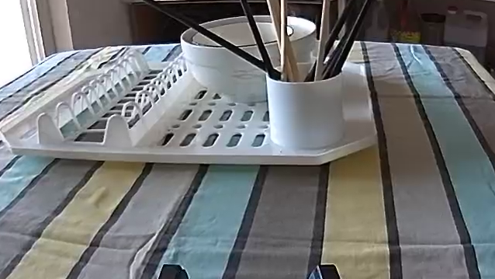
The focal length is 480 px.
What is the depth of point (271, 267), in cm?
29.6
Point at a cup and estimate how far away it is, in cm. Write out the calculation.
Location: (306, 110)
Edges: (269, 115), (343, 109)
Apparent size = sqrt((343 - 269)^2 + (115 - 109)^2) = 74 px
Physical size: about 6.4 cm
Depth = focal length * physical size / apparent size = 480 * 6.4 / 74 = 41.5 cm
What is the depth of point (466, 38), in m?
1.502
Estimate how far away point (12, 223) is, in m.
0.349
